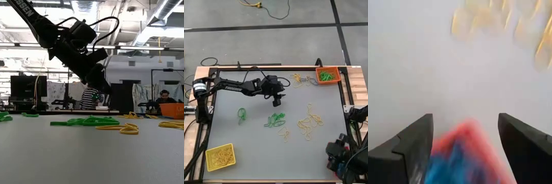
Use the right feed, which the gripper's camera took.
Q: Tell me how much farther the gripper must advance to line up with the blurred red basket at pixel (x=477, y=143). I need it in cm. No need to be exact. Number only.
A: 8
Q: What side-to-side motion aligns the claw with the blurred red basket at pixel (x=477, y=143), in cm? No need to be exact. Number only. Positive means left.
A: -2
